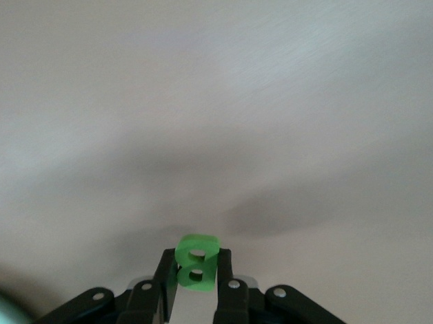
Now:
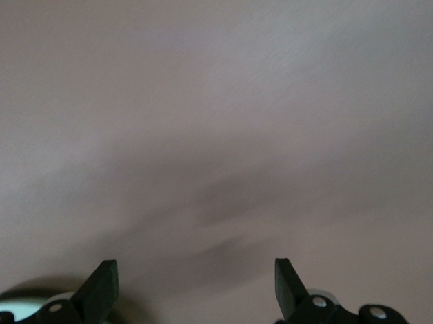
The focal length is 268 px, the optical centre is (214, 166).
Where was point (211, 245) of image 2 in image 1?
[93, 263]
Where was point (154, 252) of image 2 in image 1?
[37, 266]
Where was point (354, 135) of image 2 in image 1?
[236, 165]
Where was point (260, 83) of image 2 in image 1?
[139, 106]
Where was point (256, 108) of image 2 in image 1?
[136, 130]
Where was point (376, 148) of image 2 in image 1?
[258, 179]
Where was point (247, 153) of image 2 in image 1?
[127, 175]
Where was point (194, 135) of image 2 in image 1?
[74, 154]
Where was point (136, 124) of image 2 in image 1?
[17, 138]
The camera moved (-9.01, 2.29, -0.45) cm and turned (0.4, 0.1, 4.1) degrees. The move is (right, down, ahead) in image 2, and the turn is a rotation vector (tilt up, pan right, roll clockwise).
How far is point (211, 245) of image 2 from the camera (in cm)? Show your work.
In image 1: (93, 263)
Lens distortion: small
With the camera's turn undone = (93, 263) rotated by (-0.4, -0.1, -4.1) degrees = (99, 274)
Shift in x = 99 − 211 = -112 px
Pixels from centre = 99 − 214 = -115 px
Depth = (focal length × move right − pixels from centre × move ahead) / shift = (268 × (-9.01) − (-115) × (-0.45)) / (-112) = (-2414.68 − 51.75) / (-112) = -2466.43 / (-112) = 22.0 cm
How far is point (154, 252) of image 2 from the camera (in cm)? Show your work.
In image 1: (37, 266)
Lens distortion: small
With the camera's turn undone = (37, 266) rotated by (-0.4, -0.1, -4.1) degrees = (44, 281)
Shift in x = 44 − 154 = -110 px
Pixels from centre = 44 − 214 = -170 px
Depth = (focal length × move right − pixels from centre × move ahead) / shift = (268 × (-9.01) − (-170) × (-0.45)) / (-110) = (-2414.68 − 76.5) / (-110) = -2491.18 / (-110) = 22.6 cm
